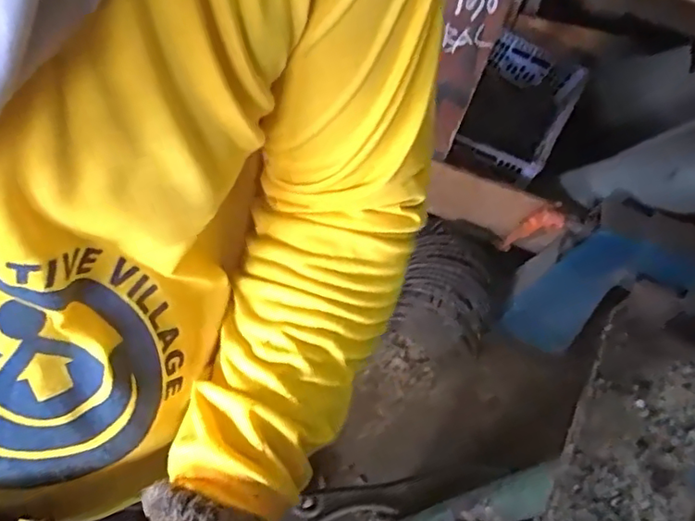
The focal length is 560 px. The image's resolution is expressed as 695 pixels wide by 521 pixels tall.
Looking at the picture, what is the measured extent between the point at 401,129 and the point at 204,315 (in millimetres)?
144

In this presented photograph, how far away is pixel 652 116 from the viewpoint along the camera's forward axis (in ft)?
5.21

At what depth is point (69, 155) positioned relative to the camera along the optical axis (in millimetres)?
174

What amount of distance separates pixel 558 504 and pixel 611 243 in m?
0.93

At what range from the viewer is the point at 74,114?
0.17 m

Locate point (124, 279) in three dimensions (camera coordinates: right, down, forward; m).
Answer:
(-0.107, 0.009, 0.258)

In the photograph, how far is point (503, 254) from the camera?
59.37 inches

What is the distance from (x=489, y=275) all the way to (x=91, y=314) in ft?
4.07

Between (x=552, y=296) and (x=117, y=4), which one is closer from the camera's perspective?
(x=117, y=4)

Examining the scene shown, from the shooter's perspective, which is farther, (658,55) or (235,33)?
(658,55)

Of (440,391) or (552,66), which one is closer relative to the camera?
(440,391)

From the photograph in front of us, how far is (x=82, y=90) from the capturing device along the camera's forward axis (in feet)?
0.54

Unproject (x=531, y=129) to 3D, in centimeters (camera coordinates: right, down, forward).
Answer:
(49.1, -35.9, 160.5)

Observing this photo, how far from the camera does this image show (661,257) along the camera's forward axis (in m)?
1.19

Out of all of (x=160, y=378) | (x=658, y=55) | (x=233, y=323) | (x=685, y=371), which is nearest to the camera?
(x=160, y=378)

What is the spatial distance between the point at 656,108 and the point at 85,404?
1664mm

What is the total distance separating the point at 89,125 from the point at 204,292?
0.14 m

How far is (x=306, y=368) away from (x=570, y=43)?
1.72m

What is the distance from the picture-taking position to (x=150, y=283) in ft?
0.89

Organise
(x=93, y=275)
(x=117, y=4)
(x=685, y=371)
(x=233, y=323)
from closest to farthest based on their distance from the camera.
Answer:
(x=117, y=4) → (x=93, y=275) → (x=233, y=323) → (x=685, y=371)

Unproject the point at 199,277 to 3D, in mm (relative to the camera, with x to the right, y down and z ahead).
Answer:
(-78, 9, 286)

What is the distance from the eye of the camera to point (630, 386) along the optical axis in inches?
17.88

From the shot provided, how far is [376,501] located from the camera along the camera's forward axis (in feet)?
4.09
